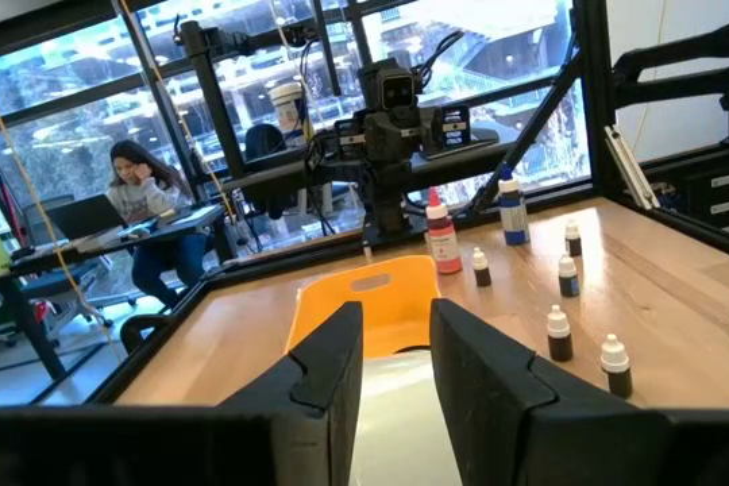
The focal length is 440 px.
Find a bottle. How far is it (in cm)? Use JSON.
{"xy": [440, 224], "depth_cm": 64.3}
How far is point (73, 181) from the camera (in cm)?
332.2
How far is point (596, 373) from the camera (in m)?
0.383
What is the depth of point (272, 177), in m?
1.218
